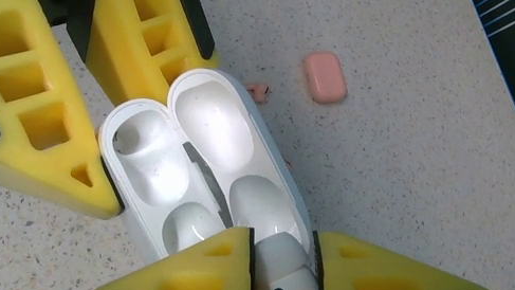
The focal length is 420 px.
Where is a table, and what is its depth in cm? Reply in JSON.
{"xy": [418, 188], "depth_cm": 49.3}
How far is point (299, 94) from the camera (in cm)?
46.4
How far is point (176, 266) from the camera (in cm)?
7.2
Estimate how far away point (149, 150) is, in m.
0.112
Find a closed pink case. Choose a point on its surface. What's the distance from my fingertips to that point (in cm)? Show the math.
Where the fingertips would meet: at (287, 251), depth ≈ 9.3 cm
Closed pink case: at (325, 77), depth ≈ 46.2 cm
Ahead = object depth − fingertip depth = 46.2 − 9.3 = 36.9 cm
Right of the fingertips ≈ 4.7 cm
Down from the fingertips ≈ -5.6 cm
Total distance = √(ahead² + right² + down²) = √(36.9² + 4.7² + (-5.6)²) = 37.6 cm
